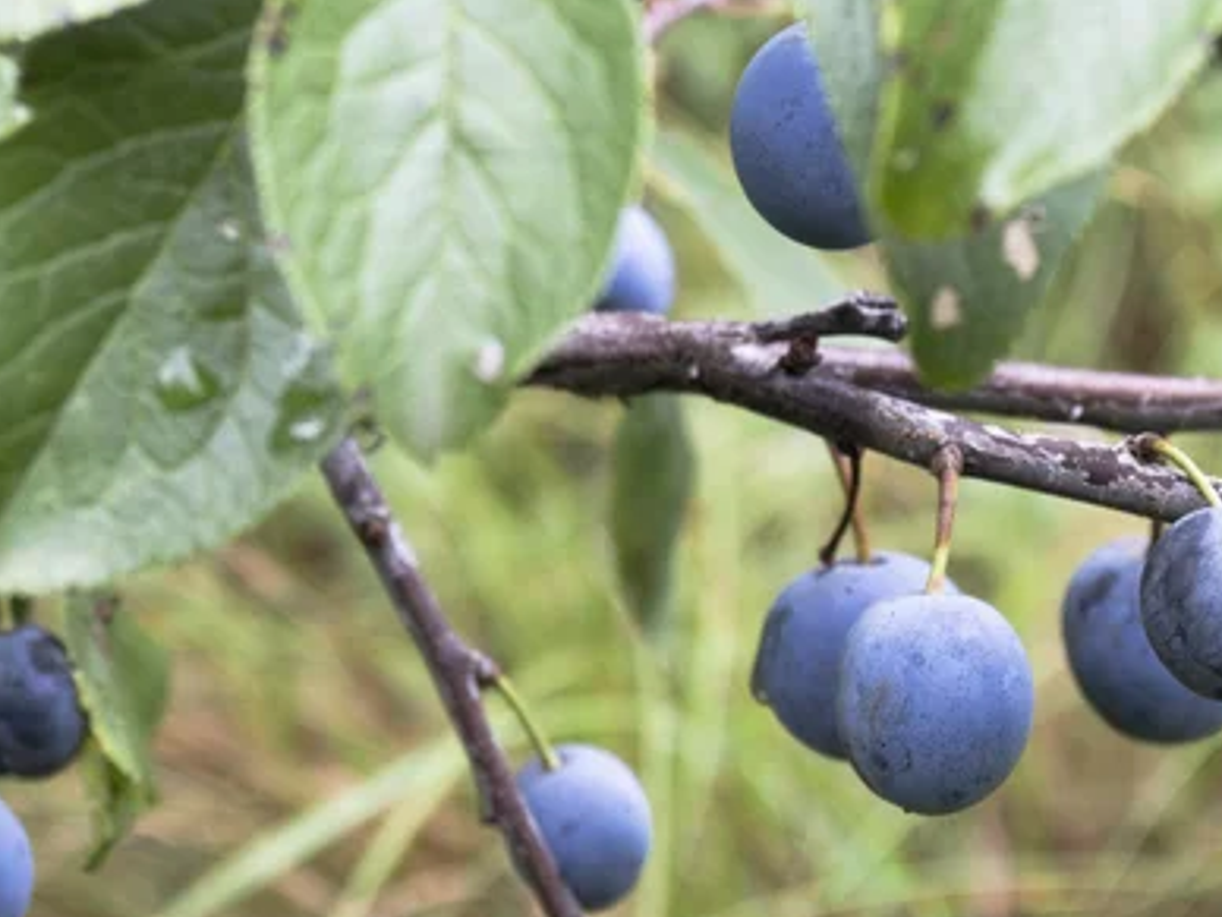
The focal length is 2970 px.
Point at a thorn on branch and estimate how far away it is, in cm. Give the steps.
Position in the image: (839, 319)
Endpoints: (751, 329), (905, 316)
Size in pixels = √((905 − 751)² + (329 − 316)²) = 155 px
Actual size ≈ 1.1 cm
Distance from the camera = focal length × actual size ÷ size in pixels = 2970 × 1.1 ÷ 155 = 21.1 cm
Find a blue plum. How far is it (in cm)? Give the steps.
Position in the image: (795, 149)
Endpoints: (763, 45), (826, 247)
Size in pixels = √((826 − 763)² + (247 − 45)²) = 212 px
Actual size ≈ 1.4 cm
Distance from the camera = focal length × actual size ÷ size in pixels = 2970 × 1.4 ÷ 212 = 19.6 cm
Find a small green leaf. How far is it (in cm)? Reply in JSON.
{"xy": [114, 310], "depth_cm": 17.1}
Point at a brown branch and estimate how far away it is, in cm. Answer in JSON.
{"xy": [1170, 395], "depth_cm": 23.3}
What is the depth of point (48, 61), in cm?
17.3
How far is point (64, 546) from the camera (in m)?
0.169
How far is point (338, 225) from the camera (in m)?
0.156
